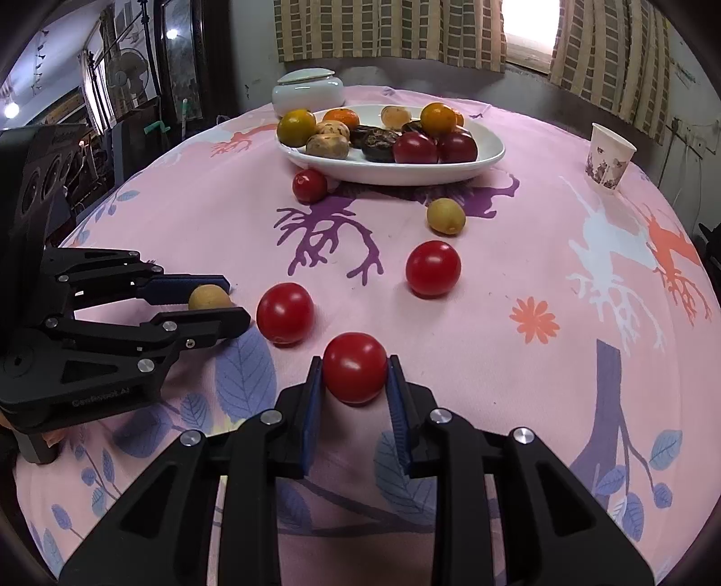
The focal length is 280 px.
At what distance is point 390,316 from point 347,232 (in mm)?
76

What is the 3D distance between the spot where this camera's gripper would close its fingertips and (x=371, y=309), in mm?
37

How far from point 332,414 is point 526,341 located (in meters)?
0.109

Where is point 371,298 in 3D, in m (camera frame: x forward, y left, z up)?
(0.156, -0.008, -0.002)

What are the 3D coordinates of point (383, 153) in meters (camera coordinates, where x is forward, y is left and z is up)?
(0.243, -0.025, 0.136)

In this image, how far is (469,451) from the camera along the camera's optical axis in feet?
0.201

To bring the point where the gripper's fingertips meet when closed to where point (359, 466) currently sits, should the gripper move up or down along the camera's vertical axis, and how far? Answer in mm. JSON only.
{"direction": "down", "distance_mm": 35}

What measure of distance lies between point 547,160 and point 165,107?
1.920 m

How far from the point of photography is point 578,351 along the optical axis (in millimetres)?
122

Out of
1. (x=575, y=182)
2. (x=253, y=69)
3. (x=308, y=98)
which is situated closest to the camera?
(x=575, y=182)

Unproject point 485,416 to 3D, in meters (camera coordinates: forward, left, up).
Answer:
(0.109, -0.059, -0.056)

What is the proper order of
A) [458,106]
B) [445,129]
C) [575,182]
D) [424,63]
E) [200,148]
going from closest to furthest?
[445,129], [575,182], [200,148], [458,106], [424,63]

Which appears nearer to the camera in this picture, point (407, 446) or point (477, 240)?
point (407, 446)

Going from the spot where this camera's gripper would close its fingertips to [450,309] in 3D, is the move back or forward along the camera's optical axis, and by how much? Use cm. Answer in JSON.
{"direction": "forward", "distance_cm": 1.9}

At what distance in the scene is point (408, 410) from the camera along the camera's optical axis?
8.3 cm

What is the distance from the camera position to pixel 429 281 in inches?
5.63

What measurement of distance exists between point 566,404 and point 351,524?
118 millimetres

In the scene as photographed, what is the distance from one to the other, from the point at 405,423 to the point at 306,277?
11.4 centimetres

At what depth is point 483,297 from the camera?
0.500 ft

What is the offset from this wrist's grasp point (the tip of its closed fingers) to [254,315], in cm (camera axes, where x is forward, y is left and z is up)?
(2.5, 6.1, 2.4)

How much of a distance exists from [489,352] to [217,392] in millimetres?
141

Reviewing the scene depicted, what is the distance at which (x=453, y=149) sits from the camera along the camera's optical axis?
21.9 cm

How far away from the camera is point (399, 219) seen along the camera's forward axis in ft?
0.657

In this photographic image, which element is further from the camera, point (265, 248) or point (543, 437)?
point (265, 248)

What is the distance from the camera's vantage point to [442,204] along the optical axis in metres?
0.179

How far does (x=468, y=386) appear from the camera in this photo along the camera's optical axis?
12.0cm

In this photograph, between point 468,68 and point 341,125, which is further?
point 468,68
